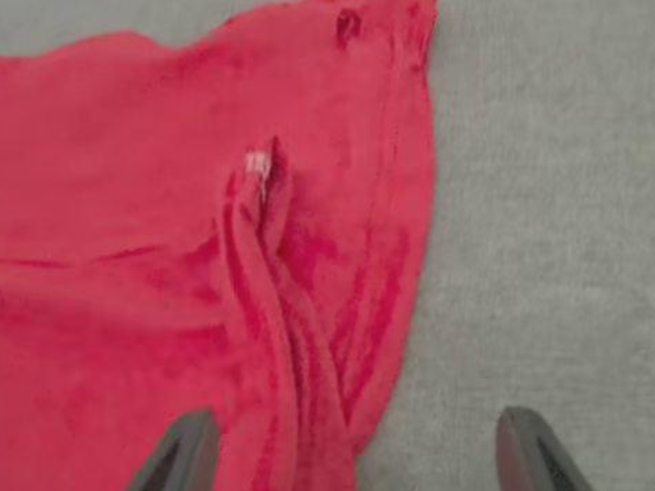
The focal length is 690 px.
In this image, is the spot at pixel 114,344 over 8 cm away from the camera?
Yes.

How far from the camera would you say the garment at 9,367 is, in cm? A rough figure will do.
21 cm.

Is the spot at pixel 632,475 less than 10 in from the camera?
Yes.

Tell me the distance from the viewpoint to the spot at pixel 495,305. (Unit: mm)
196 mm.

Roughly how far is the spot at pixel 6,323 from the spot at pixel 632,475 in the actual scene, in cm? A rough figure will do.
18 cm.

